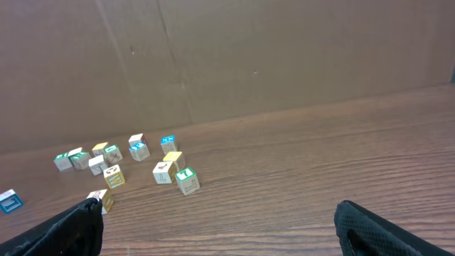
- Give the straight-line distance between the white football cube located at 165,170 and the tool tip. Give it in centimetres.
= 34.2
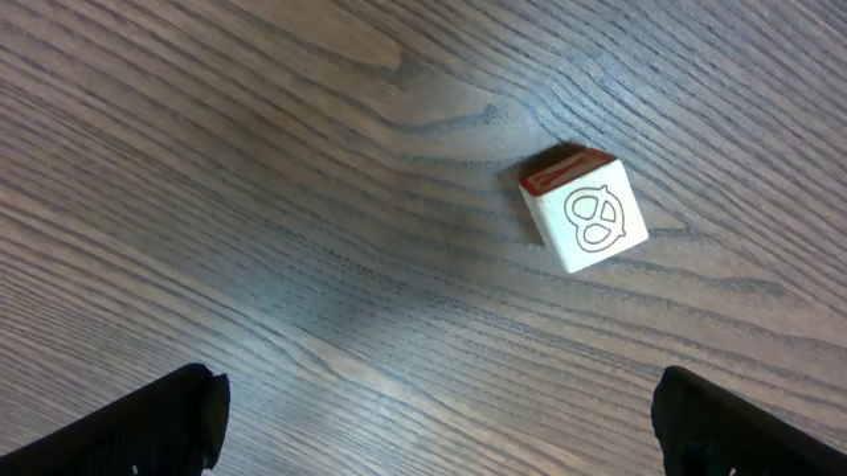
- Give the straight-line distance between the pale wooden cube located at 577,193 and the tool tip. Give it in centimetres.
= 8.2
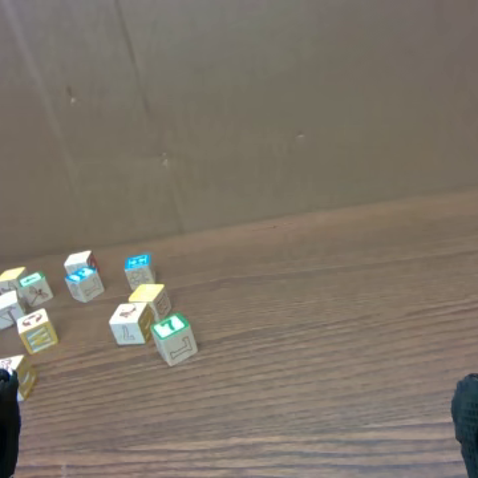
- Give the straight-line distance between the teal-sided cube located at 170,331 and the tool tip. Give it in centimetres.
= 30.0
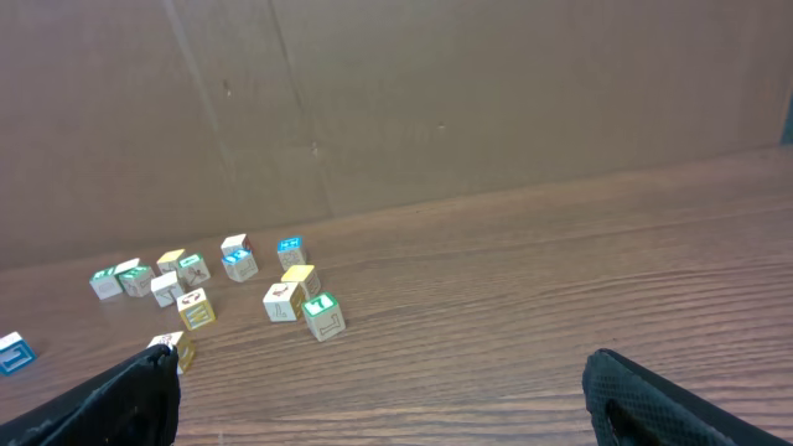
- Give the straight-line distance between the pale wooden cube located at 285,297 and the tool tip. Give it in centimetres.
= 34.2
